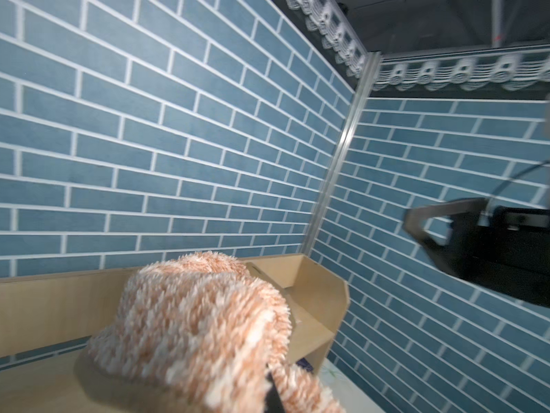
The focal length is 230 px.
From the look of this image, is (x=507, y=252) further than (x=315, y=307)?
No

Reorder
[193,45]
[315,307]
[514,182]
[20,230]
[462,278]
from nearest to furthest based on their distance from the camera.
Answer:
[462,278] → [20,230] → [193,45] → [315,307] → [514,182]

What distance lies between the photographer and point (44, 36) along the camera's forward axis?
0.281m

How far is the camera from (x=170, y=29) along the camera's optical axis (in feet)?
1.259

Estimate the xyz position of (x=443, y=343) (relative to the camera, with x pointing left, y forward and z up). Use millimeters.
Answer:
(-457, 678, -353)

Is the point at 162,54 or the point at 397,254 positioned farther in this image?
the point at 397,254

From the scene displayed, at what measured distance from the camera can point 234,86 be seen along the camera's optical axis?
1.649 ft

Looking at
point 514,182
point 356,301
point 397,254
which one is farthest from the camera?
point 356,301

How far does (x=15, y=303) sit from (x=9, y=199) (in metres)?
0.192

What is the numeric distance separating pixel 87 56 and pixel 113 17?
66 mm

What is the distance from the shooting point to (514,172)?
2.030 ft

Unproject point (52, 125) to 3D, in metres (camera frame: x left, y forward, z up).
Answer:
(0.333, 0.311, 0.114)

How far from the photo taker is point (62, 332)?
242 mm

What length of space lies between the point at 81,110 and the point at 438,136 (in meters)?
0.843

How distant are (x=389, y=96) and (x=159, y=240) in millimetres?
792

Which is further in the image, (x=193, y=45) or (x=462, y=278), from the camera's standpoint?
(x=193, y=45)

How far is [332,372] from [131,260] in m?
0.722

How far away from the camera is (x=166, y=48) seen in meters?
0.387

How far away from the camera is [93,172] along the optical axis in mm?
366

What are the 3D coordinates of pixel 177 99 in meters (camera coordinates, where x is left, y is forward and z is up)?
(0.188, 0.427, 0.190)

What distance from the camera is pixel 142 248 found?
0.470 metres

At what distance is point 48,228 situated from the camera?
13.54 inches

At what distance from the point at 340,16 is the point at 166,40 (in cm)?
46.5
